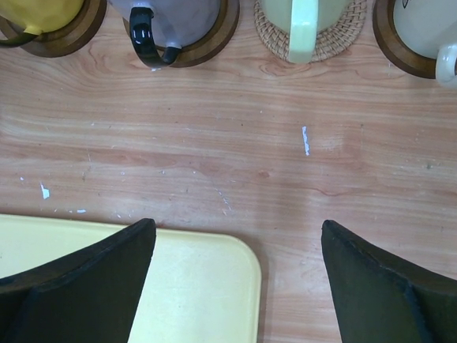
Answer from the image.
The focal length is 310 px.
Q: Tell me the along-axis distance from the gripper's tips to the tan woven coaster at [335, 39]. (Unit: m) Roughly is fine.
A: Approximately 0.19 m.
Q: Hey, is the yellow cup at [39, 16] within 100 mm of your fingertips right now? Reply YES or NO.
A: NO
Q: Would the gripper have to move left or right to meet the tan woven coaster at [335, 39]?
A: Should be right.
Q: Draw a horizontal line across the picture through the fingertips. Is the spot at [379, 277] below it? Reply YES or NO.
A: YES.
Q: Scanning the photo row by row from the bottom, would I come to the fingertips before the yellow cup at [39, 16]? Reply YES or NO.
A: YES.
